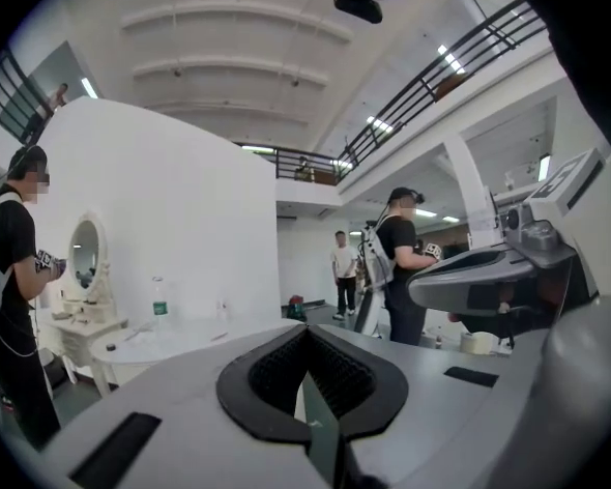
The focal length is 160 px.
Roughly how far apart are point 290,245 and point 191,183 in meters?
3.108

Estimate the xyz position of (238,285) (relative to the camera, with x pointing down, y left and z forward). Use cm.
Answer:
(30.0, 48.9, 106.7)

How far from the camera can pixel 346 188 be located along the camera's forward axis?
333.0cm

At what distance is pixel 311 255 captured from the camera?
425.7cm

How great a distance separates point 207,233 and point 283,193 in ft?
7.853

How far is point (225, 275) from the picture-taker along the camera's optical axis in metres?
1.040

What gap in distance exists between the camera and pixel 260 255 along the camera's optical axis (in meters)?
1.171

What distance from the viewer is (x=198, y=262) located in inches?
38.42

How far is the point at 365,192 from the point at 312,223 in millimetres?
1854

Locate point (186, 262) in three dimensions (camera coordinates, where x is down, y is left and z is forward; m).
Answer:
(0.125, 0.841, 0.941)

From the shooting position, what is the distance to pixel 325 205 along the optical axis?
3609mm

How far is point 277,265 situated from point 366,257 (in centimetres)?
67.0

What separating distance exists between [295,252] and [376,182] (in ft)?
8.245

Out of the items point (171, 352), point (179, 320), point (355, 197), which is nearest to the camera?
point (171, 352)

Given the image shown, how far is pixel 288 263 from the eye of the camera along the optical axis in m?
3.940

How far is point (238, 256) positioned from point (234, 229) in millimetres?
208

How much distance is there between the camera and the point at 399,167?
6.583ft

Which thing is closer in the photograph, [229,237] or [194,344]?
[194,344]

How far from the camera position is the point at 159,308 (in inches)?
26.88

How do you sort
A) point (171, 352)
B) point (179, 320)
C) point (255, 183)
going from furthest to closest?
point (255, 183) > point (179, 320) > point (171, 352)

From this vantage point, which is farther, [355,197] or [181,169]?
[355,197]

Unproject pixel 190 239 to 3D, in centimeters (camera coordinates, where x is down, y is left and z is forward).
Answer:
(-3.9, 83.2, 97.1)
